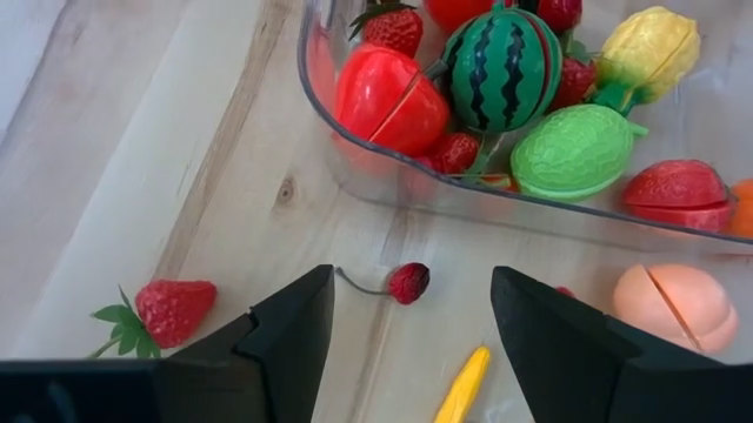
1. If a printed copy of the photo were rotated by 180 degrees once, where would the striped watermelon be, right or left?
[A] right
[B] left
[B] left
2. Imagine showing someone this image flipped left-to-right; which object would they see farther left, the striped watermelon or the loose strawberry at (174, 308)?
[A] the loose strawberry
[B] the striped watermelon
[B] the striped watermelon
3. If the small red cherry at (410, 282) were pushed directly away from the loose strawberry at (174, 308), would it move to the right or left in the image?
[A] right
[B] left
[A] right
4. If you rotated this photo by 180 degrees, would the striped watermelon be the lower of the two, compared with the small red cherry at (410, 282)?
[A] no
[B] yes
[B] yes
